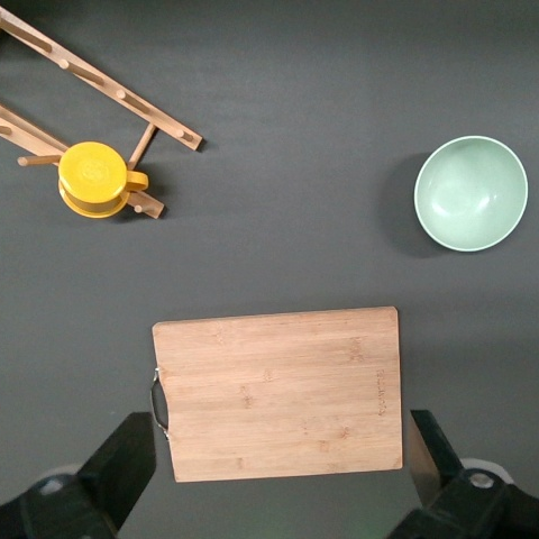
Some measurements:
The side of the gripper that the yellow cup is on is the left.
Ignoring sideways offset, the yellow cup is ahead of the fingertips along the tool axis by 30.8 centimetres.
